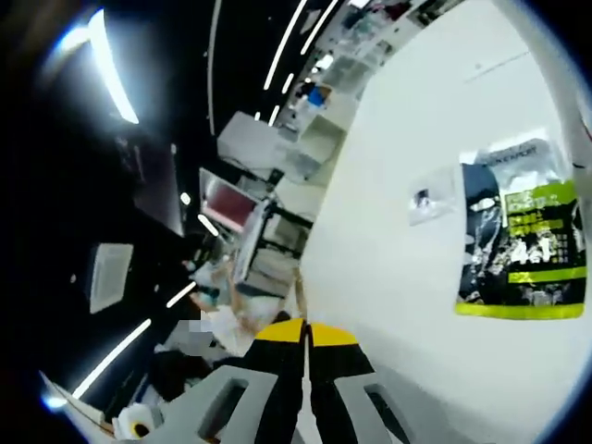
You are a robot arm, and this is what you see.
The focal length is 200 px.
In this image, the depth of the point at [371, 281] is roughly 0.231 metres.
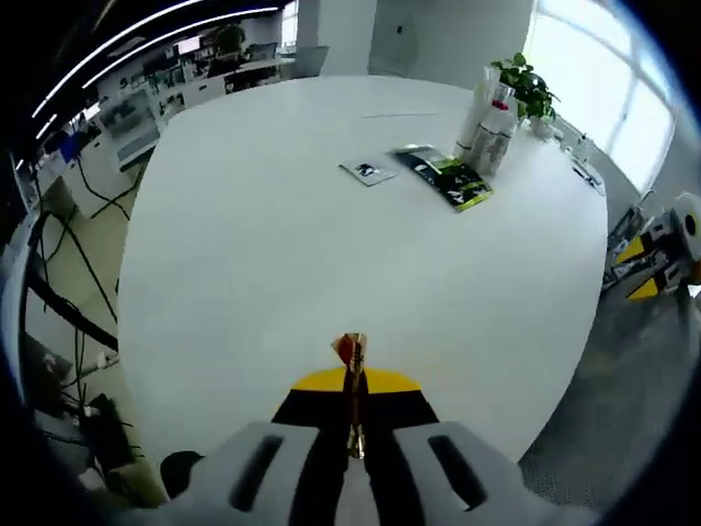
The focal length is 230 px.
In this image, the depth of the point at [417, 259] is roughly 0.217 metres.
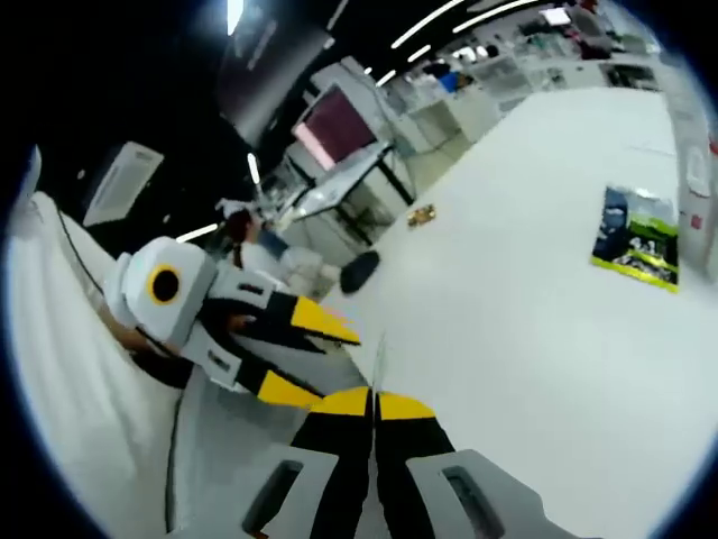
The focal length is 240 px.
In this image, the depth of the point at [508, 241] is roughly 0.273 metres.
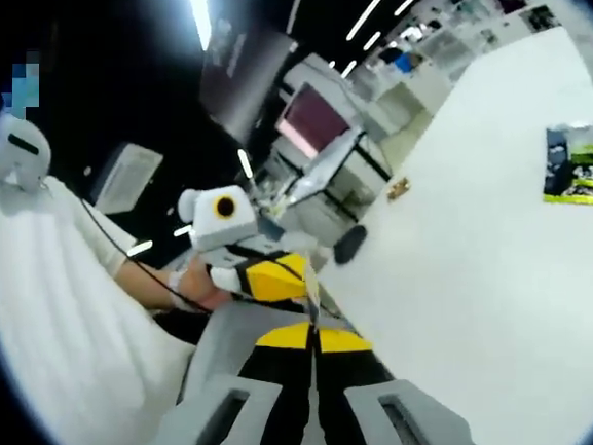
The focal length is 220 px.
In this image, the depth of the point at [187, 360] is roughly 0.183 metres.
